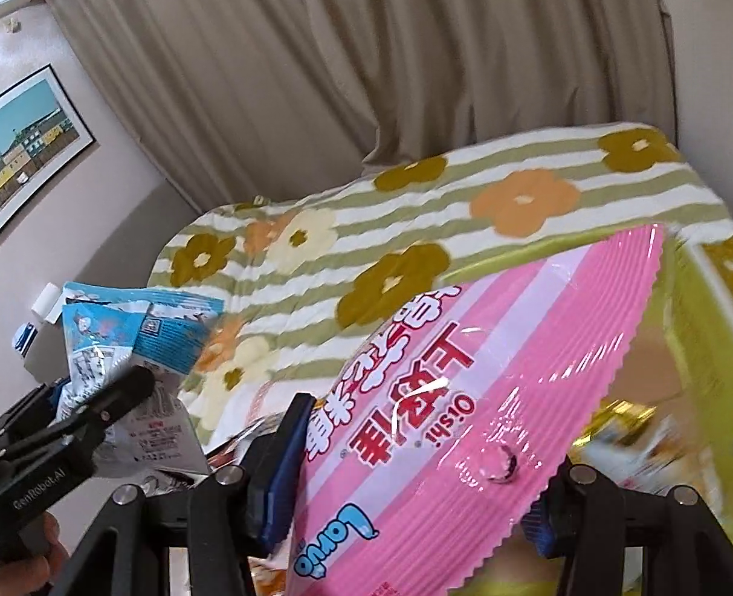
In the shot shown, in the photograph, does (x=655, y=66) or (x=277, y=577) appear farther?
(x=655, y=66)

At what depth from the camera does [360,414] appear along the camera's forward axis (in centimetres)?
9.0

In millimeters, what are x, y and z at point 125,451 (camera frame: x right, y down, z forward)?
(-143, 86, 168)

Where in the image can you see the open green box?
(723,379)

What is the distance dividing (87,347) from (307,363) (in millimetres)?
659

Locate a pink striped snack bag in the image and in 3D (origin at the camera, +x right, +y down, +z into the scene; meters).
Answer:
(463, 416), at (0.020, 0.024, 0.072)

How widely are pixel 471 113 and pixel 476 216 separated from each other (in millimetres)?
587

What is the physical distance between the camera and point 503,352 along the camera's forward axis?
75 millimetres

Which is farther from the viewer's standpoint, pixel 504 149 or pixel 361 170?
pixel 361 170

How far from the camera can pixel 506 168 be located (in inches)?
38.72

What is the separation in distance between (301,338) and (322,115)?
93.6cm

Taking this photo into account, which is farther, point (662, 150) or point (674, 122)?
point (674, 122)

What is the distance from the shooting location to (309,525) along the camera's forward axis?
77 millimetres

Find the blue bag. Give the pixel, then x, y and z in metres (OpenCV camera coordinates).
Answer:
(130, 349), at (-0.115, 0.024, 0.151)

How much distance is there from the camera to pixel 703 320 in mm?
219

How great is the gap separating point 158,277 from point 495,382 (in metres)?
1.520

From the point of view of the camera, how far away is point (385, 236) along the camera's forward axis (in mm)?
1037

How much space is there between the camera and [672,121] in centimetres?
86.0

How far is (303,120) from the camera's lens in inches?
53.86

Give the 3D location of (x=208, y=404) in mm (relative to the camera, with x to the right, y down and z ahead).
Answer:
(-400, 262, 840)
